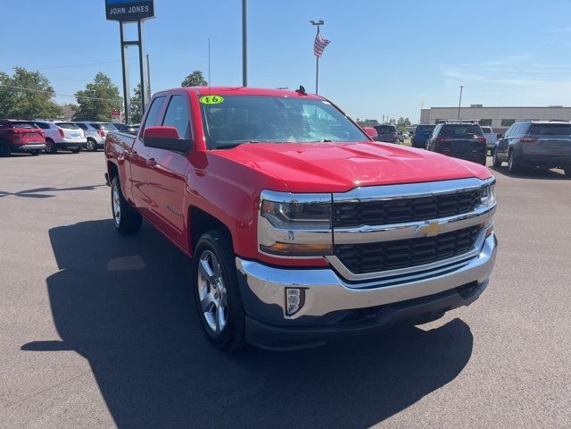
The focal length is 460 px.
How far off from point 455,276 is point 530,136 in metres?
13.4

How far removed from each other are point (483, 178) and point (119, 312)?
3.22m

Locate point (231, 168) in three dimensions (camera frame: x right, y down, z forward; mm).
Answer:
(-363, -309, 3102)

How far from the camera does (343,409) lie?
2.75 meters

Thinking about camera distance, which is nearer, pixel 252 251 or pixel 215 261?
pixel 252 251

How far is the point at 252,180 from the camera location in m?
2.83

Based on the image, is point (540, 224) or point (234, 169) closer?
point (234, 169)

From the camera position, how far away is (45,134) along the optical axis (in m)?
24.8

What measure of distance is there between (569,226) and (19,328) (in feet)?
26.1

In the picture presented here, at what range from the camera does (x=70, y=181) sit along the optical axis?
1292 centimetres

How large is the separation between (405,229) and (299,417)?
1265mm

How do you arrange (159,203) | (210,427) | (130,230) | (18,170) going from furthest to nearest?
(18,170) → (130,230) → (159,203) → (210,427)

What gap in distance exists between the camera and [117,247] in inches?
247

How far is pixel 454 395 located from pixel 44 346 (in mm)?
2926

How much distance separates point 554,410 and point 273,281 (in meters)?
1.83

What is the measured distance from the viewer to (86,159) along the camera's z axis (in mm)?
21703

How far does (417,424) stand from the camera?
2.61 meters

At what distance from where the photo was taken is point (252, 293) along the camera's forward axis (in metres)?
2.76

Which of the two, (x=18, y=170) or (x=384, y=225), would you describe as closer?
(x=384, y=225)

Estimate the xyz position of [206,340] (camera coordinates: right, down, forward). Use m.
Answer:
(-0.61, 0.98, 3.58)

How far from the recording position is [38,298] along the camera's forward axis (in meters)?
4.46

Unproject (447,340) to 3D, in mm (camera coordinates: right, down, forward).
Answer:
(1253, 977, 3568)

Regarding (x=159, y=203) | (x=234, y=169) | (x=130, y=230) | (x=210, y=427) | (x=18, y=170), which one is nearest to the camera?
(x=210, y=427)
